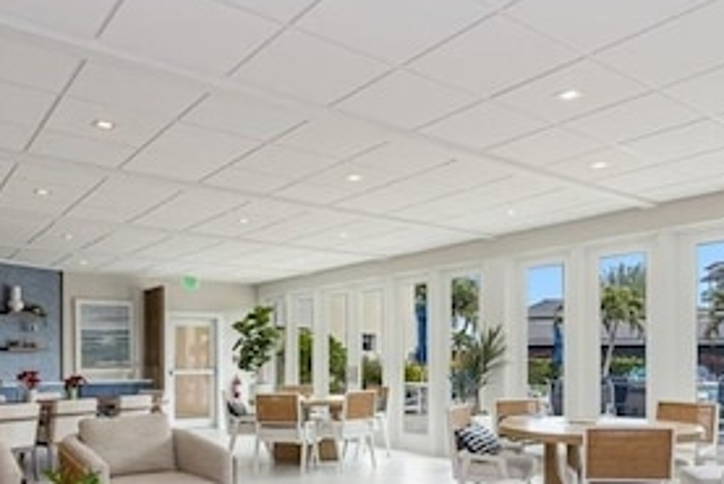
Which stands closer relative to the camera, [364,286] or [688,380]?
[688,380]

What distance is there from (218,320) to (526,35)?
393 inches

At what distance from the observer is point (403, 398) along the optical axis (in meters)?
9.13

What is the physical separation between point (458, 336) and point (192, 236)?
11.5 feet

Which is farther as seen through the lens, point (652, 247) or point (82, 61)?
point (652, 247)

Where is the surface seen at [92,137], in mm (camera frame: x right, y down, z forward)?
(-1742, -625, 4560)

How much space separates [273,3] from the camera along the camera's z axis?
297 centimetres

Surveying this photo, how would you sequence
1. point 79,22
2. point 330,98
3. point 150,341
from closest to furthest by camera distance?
1. point 79,22
2. point 330,98
3. point 150,341

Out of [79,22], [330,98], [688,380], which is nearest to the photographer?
[79,22]

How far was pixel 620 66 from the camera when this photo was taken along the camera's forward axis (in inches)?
139

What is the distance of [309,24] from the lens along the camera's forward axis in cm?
313

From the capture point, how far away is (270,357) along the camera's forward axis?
11.4 metres

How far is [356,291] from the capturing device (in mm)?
10317

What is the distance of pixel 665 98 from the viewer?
12.8 ft

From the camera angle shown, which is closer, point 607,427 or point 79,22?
point 79,22

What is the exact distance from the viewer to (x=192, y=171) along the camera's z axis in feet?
17.4

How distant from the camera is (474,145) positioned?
4773mm

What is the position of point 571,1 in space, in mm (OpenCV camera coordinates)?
(845, -931, 2940)

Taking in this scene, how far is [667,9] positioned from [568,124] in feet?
4.41

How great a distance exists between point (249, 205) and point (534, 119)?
303 cm

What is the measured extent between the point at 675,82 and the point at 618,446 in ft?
6.63

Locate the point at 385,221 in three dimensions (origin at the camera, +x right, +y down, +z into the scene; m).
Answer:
(0.24, -0.15, 7.12)

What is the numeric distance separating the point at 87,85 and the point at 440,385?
20.0ft
